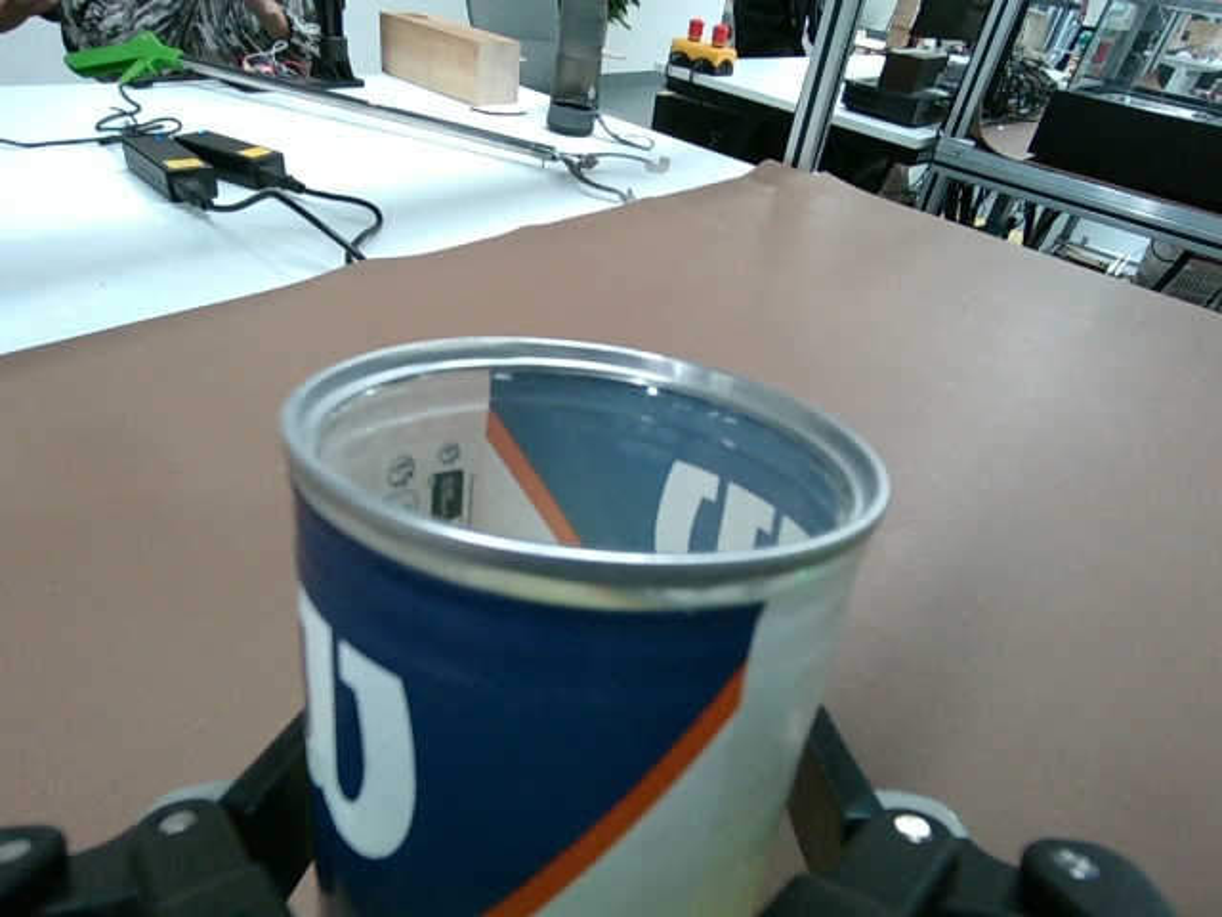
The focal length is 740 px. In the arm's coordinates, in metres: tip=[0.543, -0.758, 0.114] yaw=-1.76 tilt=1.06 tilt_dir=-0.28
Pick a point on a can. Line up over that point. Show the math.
Can: pixel (579, 554)
Spot straight below the gripper: below the image
Offset right in the image ≈ -0.007 m
Offset up in the image ≈ -0.032 m (measured parallel to the ground, though from here the point appears above the landing spot)
Image right, in the arm's axes = (cos(yaw), sin(yaw)) = (cos(-1.76), sin(-1.76)) = (-0.188, -0.982)
Image up, in the arm's axes = (-sin(yaw), cos(yaw)) = (0.982, -0.188)
Move = offset right × image right + offset up × image up = -0.007 × (-0.188, -0.982) + (-0.032) × (0.982, -0.188) = (-0.030, 0.013) m
New position = tip + move = (0.543, -0.758) + (-0.030, 0.013) = (0.513, -0.745) m
Length of the move = √((-0.030)² + 0.013²) = 0.033 m
Lined up before moving (within 0.02 m)? 0.033 ≥ 0.02, so no
